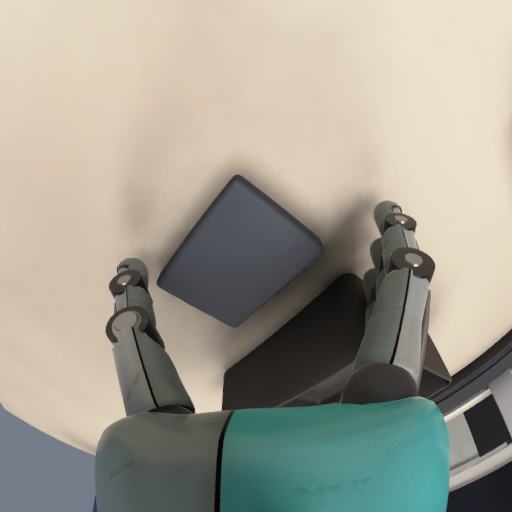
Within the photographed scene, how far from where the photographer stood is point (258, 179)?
12.3 centimetres

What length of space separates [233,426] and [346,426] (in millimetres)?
17

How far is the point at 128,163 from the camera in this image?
0.115 meters

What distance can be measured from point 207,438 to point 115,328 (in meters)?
0.064

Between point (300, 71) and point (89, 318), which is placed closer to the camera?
point (300, 71)

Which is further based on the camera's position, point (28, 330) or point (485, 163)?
point (28, 330)

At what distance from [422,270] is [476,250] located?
15.2cm

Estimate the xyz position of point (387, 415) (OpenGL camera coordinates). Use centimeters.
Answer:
(2.0, -2.4, -3.0)

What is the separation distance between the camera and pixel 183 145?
0.366ft

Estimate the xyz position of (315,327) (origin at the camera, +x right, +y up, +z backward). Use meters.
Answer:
(0.036, -0.043, -0.149)

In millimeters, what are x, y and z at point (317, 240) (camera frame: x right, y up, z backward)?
(32, 8, -131)

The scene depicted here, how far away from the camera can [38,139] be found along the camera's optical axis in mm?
100

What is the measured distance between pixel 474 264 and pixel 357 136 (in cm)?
15.1

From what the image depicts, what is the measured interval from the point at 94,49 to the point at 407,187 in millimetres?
181

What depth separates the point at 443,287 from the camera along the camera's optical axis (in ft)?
0.553

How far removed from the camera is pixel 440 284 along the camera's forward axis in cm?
16.6

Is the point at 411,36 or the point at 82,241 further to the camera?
the point at 82,241

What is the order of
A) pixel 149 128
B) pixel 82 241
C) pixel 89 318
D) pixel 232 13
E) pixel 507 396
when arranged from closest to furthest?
1. pixel 232 13
2. pixel 149 128
3. pixel 82 241
4. pixel 89 318
5. pixel 507 396

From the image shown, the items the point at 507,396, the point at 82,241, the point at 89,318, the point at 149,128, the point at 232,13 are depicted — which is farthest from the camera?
the point at 507,396

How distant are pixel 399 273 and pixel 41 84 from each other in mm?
185

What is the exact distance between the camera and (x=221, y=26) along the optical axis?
80 millimetres

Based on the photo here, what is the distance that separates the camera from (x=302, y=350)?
0.483 ft

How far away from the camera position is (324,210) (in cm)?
13.2
